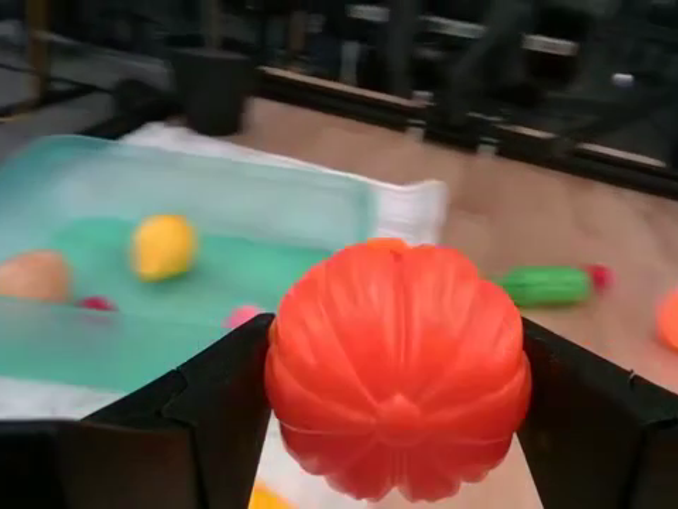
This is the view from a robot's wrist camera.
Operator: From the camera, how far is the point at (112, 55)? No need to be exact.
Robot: 332 centimeters
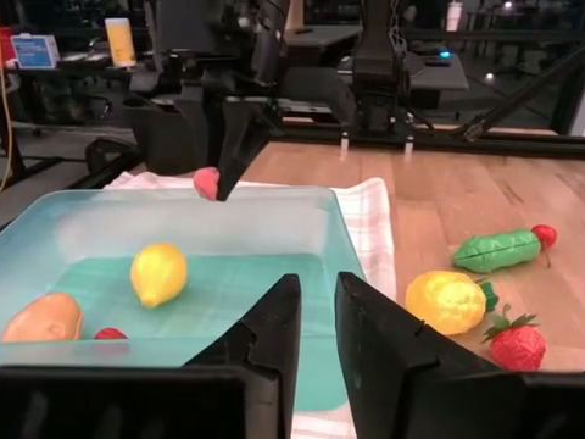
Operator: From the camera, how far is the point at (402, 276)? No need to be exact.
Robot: 35 centimeters
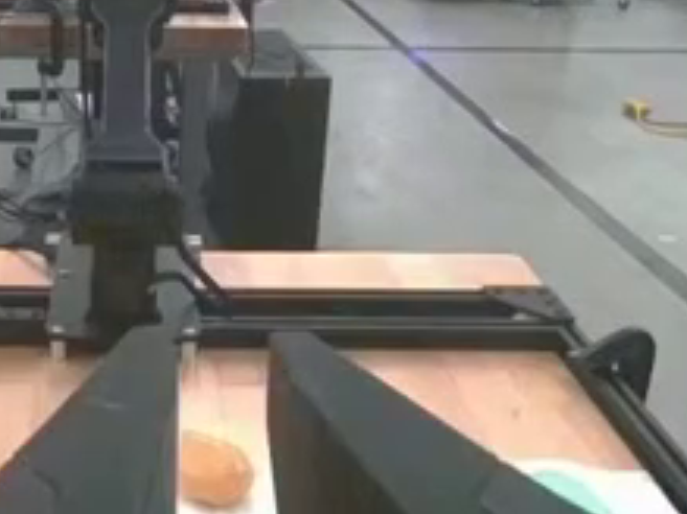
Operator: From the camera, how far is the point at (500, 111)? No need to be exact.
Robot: 423 centimeters
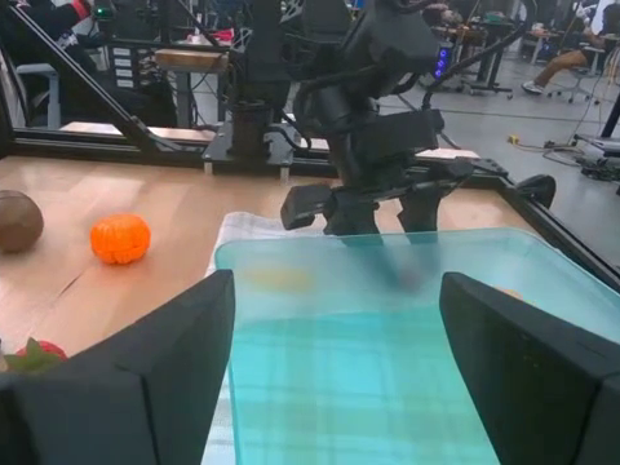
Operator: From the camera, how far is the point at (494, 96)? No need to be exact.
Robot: 484 centimeters
